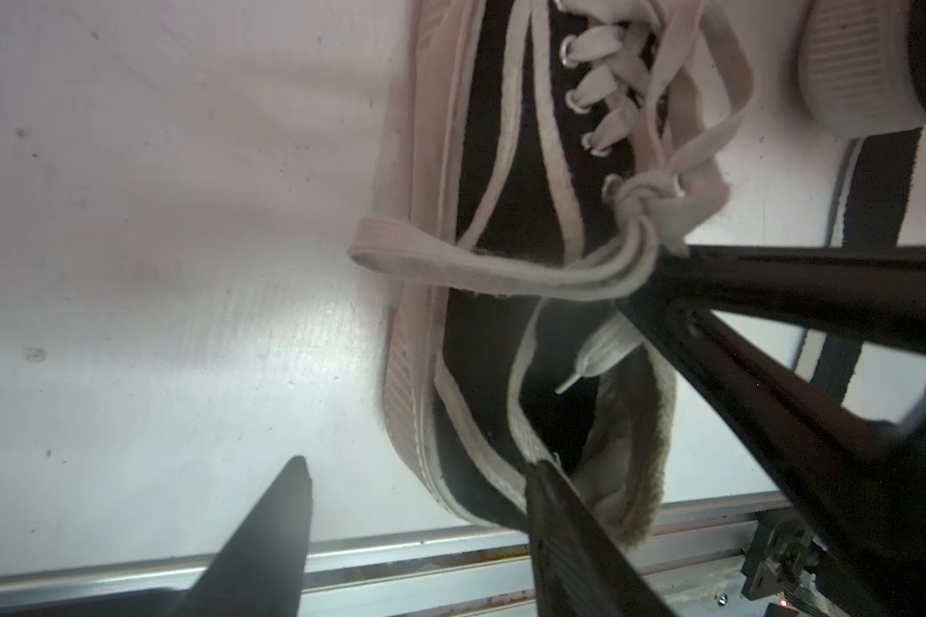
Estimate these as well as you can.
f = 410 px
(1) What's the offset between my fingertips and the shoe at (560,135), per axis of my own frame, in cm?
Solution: Right: 4.4 cm / up: 6.1 cm / forward: 6.2 cm.
